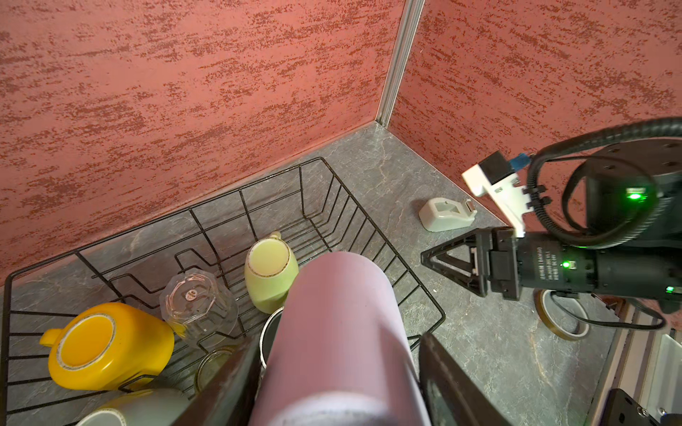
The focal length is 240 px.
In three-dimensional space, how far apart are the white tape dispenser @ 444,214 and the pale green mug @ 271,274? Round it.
39 cm
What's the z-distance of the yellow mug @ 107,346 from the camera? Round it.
25 cm
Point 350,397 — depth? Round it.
6 cm
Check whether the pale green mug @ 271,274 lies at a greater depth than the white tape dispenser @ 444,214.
nope
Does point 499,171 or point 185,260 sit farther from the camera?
point 185,260
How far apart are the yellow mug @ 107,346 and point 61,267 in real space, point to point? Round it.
28 cm
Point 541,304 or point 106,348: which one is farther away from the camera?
point 541,304
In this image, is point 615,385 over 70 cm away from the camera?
nope
